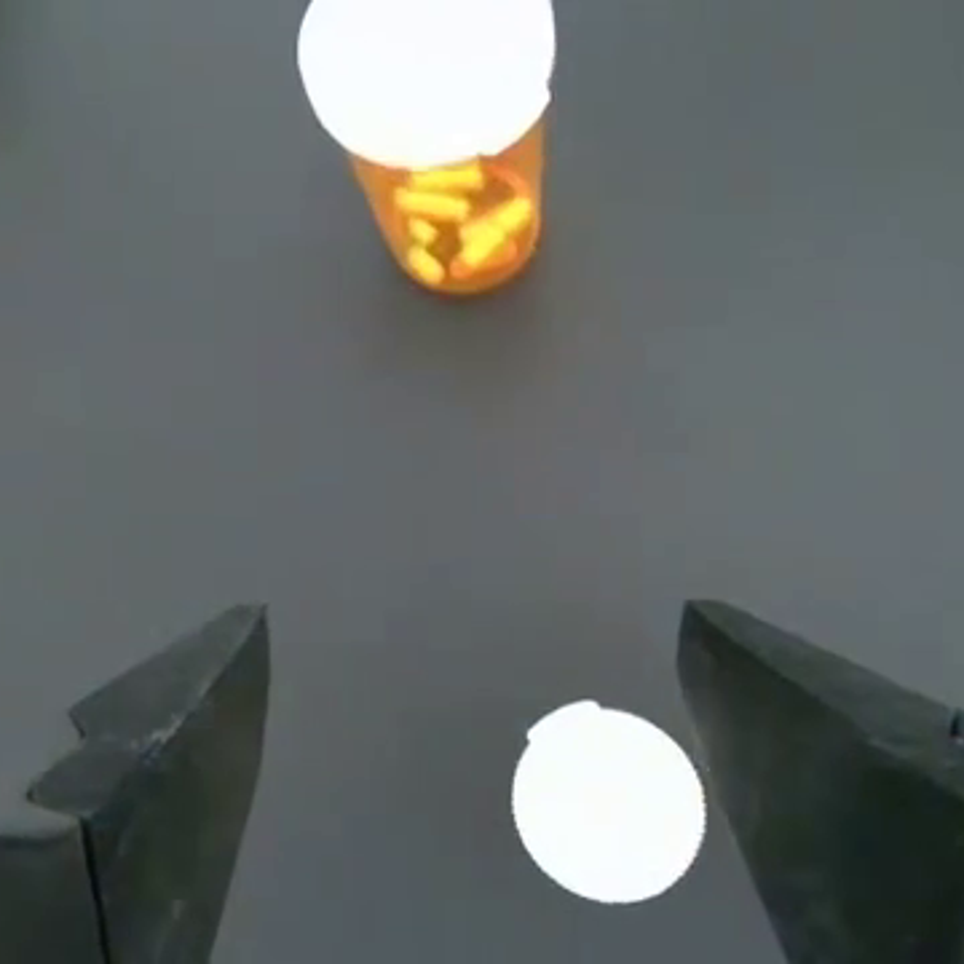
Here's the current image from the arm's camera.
Input: How far left or right should I steer the arm to line up with the tiny translucent orange pill bottle (inches)? Return JSON. Use signs: + is right.
Output: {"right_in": -0.2}
Input: How much reach is still needed along the approach axis to get level with the tiny translucent orange pill bottle (inches)? Return JSON.
Output: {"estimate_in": 3.0}
Input: by how far is the tiny translucent orange pill bottle above or below the gripper axis in the wrist cam image
[inches] Return JSON. Positive means up.
Output: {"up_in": 2.8}
